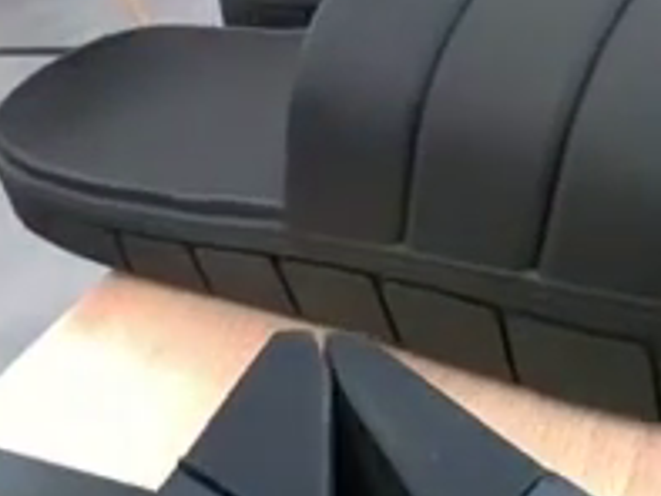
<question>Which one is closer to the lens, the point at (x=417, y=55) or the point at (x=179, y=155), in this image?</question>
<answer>the point at (x=417, y=55)</answer>
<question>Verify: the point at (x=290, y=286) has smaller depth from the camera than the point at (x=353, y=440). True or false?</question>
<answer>false</answer>
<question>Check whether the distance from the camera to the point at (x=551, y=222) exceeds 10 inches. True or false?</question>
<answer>false</answer>
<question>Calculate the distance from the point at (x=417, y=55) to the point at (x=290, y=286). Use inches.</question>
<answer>2.6 inches</answer>
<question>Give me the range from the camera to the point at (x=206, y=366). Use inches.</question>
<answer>9.6 inches</answer>
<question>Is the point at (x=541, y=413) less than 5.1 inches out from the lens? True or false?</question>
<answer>false</answer>
